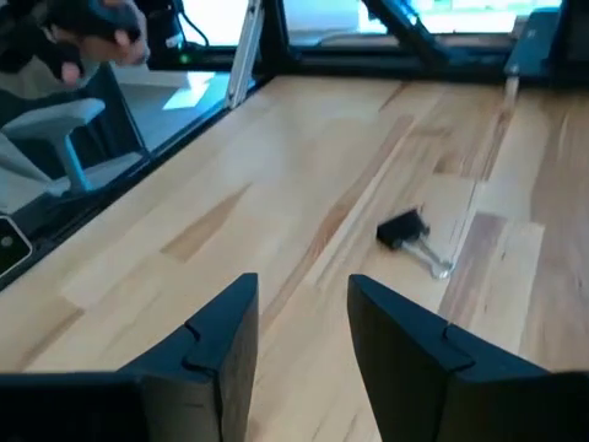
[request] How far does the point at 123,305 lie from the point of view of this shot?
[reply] 28.3 cm
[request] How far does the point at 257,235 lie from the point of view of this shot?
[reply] 32.0 cm
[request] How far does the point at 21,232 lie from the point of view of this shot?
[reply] 32.1 cm
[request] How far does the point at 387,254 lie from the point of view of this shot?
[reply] 28.3 cm
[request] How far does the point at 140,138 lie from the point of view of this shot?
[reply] 240.3 cm
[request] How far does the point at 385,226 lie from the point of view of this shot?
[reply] 29.3 cm
